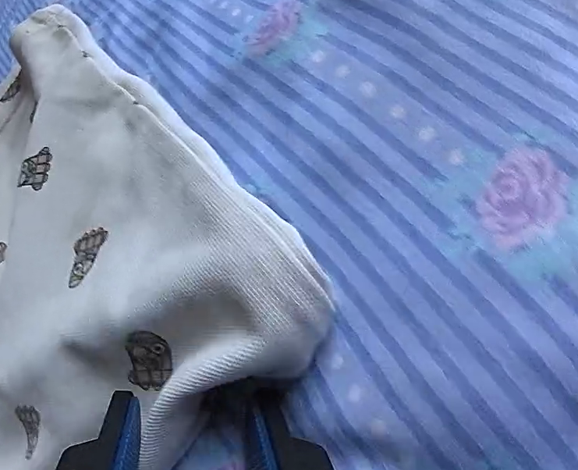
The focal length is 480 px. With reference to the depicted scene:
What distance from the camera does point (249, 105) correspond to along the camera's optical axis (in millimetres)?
141

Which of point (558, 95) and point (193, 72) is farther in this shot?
point (193, 72)

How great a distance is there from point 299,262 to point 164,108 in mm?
72

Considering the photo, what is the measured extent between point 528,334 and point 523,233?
0.02 m

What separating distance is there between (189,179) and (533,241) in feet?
0.27

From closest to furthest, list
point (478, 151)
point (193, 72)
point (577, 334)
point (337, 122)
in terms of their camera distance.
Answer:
point (577, 334)
point (478, 151)
point (337, 122)
point (193, 72)

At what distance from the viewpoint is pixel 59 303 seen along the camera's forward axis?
0.429 ft

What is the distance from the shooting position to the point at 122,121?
146mm

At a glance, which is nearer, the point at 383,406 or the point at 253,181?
the point at 383,406

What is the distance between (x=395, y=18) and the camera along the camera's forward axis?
0.389 ft

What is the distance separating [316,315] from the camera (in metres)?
0.10

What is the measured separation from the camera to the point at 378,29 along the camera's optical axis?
12.1 centimetres

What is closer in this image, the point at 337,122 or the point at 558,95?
the point at 558,95

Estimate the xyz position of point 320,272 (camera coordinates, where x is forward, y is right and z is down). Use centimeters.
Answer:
(10.6, 0.7, 0.8)

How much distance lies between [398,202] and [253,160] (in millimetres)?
46

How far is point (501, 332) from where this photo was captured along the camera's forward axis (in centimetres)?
8.6

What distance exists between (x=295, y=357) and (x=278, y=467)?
2.4 cm

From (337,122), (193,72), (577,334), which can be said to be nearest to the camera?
(577,334)

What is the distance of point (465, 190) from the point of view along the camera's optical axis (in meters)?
0.10

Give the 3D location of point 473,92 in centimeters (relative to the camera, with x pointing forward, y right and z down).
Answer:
(10.2, 4.3, -3.3)

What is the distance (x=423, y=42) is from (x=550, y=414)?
0.290 ft

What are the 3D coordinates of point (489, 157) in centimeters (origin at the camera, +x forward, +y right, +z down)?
(9.7, 4.4, -1.7)

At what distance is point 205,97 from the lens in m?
0.15
